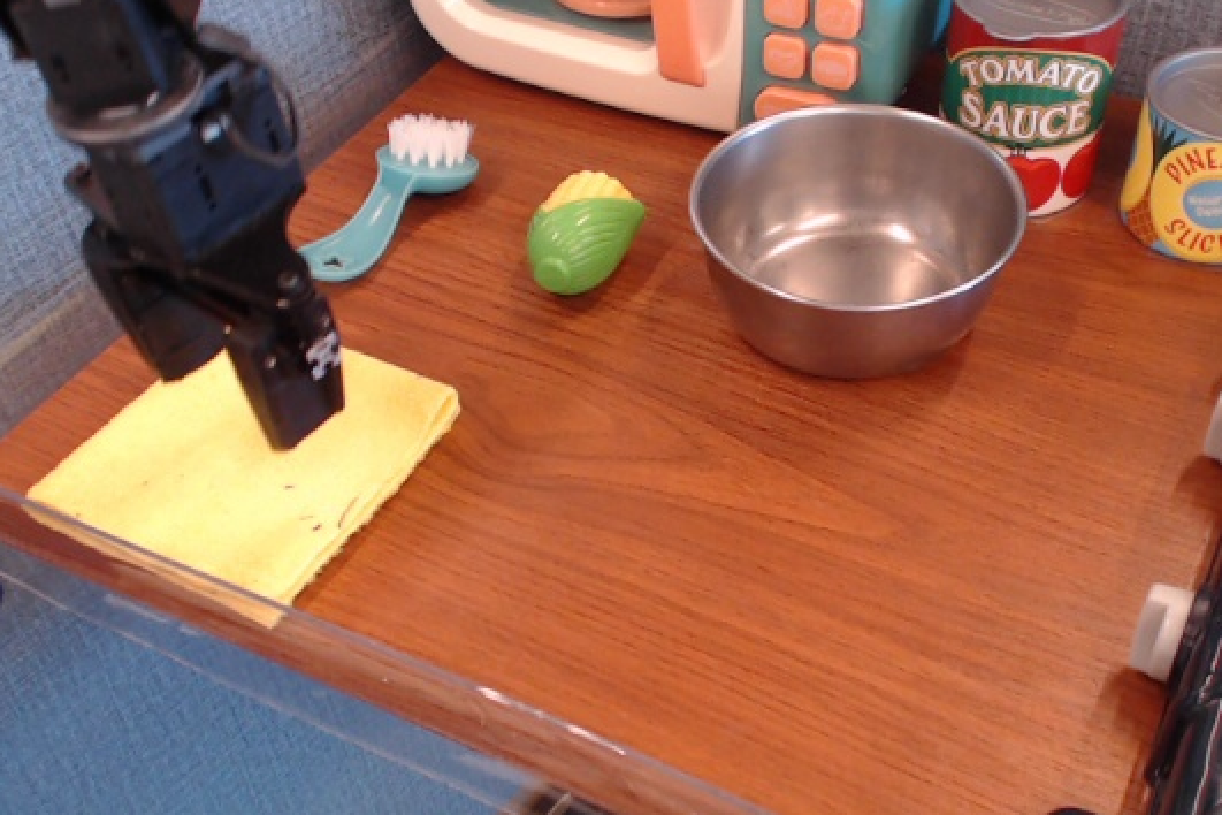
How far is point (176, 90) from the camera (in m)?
0.363
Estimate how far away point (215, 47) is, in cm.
38.1
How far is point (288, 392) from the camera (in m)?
0.415
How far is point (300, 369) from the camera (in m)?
0.403
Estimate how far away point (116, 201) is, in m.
0.388
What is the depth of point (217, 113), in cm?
37.8
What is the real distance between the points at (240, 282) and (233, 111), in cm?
4.7
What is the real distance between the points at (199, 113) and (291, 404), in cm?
8.5
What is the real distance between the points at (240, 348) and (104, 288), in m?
0.068
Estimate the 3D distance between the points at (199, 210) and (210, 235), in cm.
0.9
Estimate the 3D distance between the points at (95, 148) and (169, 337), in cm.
8.4
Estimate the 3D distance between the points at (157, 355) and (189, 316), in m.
0.016
